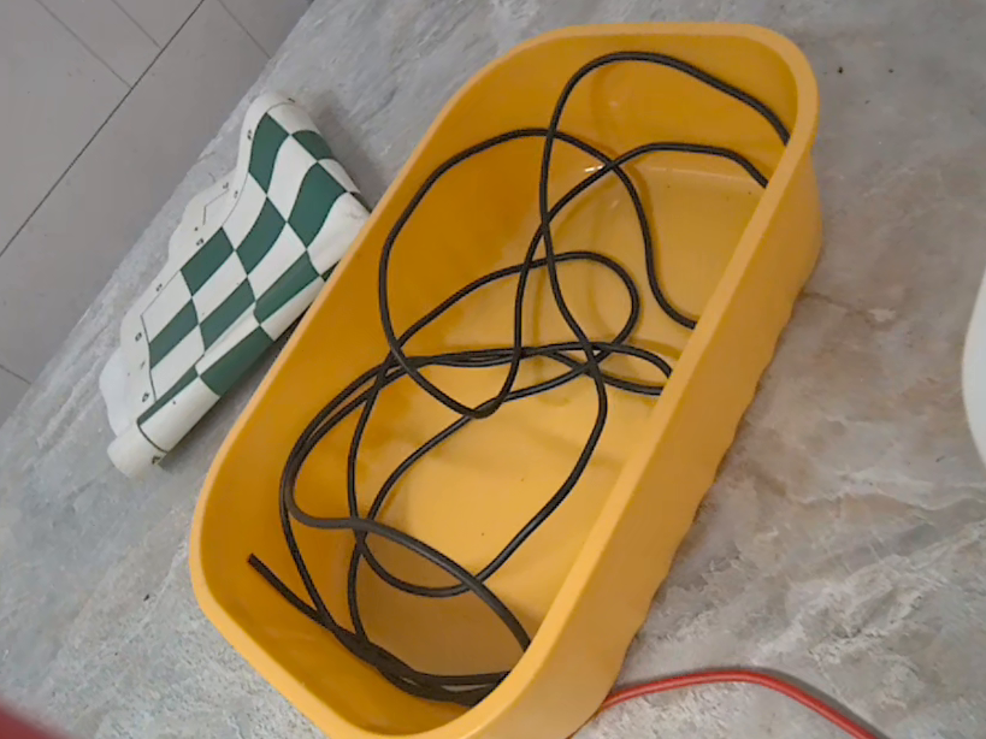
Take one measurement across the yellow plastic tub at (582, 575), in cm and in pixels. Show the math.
Real span ~ 24.5 cm
Edge pixels: (333, 738), (681, 24)
Span in the image = sqrt((681 - 333)**2 + (738 - 24)**2) = 794 px
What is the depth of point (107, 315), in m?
0.545
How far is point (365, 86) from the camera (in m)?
0.525
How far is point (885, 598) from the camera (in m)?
0.229
